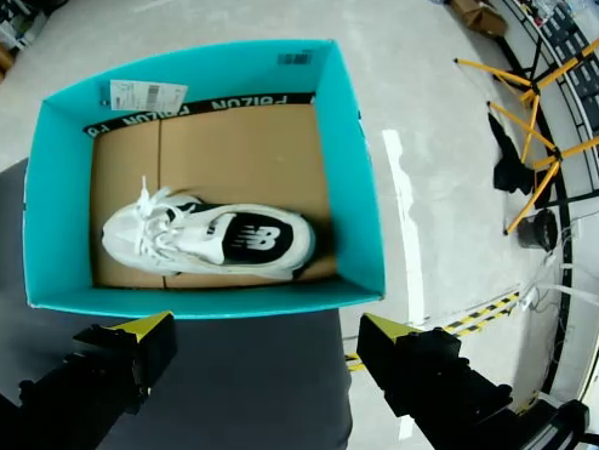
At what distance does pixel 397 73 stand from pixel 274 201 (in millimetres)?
1481

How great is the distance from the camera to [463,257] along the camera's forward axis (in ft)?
4.143

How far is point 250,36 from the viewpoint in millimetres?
1219

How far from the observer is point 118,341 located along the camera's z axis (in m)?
0.062

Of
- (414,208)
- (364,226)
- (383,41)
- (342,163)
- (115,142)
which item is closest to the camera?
(364,226)

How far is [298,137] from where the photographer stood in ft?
1.235

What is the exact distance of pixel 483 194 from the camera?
4.337 feet

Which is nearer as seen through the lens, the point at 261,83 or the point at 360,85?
the point at 261,83

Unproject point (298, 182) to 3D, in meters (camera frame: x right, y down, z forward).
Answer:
(0.000, -0.062, 0.370)

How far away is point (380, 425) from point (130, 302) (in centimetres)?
156.7

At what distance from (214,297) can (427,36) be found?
2.205m

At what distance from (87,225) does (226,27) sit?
1.531m

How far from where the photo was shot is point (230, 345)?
0.340 meters

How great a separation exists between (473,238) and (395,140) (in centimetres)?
74.2

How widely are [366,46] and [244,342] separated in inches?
67.73

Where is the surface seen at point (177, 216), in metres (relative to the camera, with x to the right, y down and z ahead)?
(-0.135, -0.010, 0.264)

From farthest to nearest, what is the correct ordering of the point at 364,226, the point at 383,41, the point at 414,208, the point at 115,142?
the point at 383,41 → the point at 414,208 → the point at 115,142 → the point at 364,226

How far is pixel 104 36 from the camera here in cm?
76.5

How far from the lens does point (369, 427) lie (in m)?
1.114

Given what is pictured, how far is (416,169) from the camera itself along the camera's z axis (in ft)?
4.170

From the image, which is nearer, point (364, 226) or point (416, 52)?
point (364, 226)

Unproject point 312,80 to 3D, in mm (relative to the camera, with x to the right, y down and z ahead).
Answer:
(23, -200, 318)

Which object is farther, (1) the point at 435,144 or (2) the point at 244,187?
(1) the point at 435,144
